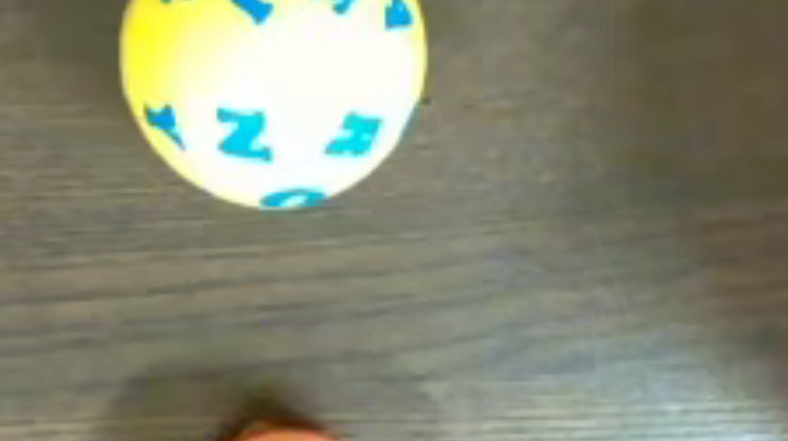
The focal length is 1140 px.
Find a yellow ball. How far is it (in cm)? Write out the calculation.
Pixel: (271, 33)
Opposite edges: (124, 54), (425, 54)
Apparent size = 425 - 124 = 301 px
Real size: about 6.2 cm
Depth = focal length * real size / apparent size = 1140 * 6.2 / 301 = 23.5 cm
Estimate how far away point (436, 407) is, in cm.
28.0
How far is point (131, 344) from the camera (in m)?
0.273
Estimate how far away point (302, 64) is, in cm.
22.0
